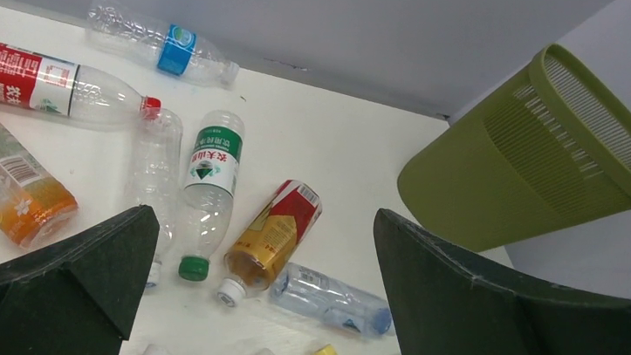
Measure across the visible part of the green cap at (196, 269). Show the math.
Actual span ≈ 3.0 cm
Edge pixels: (179, 269), (208, 269)
Apparent span = 208 - 179 = 29 px
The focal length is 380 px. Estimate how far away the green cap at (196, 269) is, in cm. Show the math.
Distance = focal length · actual span / apparent span = 380 · 3.0 / 29 = 39.3 cm
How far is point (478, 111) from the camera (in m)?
0.58
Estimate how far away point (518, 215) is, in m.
0.57
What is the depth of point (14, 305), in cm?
7.0
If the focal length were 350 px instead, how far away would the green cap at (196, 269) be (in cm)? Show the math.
Distance = focal length · actual span / apparent span = 350 · 3.0 / 29 = 36.2 cm
